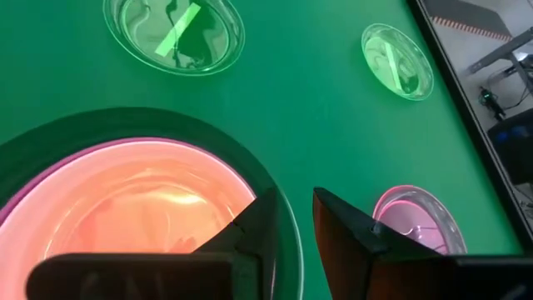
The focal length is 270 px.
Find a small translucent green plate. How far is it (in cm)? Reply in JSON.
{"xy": [396, 61], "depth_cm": 47.0}
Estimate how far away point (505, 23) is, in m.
3.002
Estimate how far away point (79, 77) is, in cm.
25.3
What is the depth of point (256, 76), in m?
0.340
